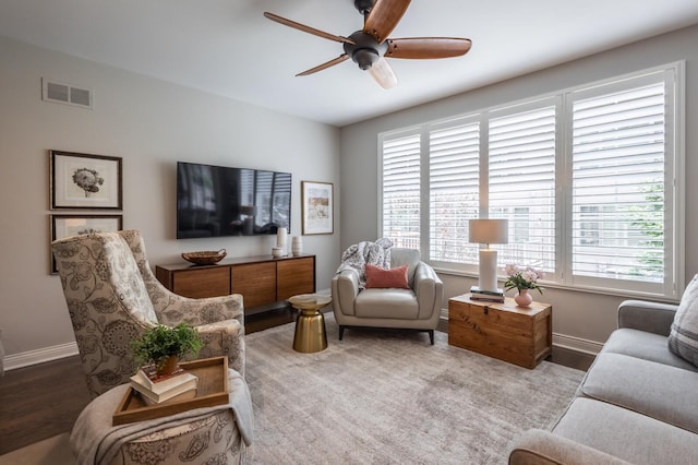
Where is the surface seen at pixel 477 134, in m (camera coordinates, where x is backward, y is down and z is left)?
(-3.65, -1.10, -1.45)

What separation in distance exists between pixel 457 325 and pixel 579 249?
52.3 inches

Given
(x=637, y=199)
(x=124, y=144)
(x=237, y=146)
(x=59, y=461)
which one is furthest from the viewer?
(x=237, y=146)

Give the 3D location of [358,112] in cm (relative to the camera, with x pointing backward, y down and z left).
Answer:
(-450, -166, -13)

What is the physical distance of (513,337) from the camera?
266 centimetres

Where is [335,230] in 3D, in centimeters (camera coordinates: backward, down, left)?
(-521, -3, 22)

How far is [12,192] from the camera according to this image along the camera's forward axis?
2648 mm

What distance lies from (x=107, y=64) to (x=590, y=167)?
4581 mm

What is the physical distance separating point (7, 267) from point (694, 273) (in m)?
5.43

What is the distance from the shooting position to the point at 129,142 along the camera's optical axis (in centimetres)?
322

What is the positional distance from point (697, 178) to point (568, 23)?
1523 mm

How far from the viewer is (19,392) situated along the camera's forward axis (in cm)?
229

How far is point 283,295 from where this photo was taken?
156 inches

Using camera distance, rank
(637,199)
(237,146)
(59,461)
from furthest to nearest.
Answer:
(237,146)
(637,199)
(59,461)

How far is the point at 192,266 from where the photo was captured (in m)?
3.28

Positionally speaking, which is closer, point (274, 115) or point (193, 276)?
point (193, 276)

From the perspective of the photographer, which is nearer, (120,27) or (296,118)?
(120,27)

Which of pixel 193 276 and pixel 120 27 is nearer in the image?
pixel 120 27

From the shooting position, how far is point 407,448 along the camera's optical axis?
1697 millimetres

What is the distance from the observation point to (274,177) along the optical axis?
14.0 feet

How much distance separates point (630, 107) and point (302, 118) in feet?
12.1

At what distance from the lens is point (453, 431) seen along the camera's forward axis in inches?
72.0

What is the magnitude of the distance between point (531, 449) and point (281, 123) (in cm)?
441
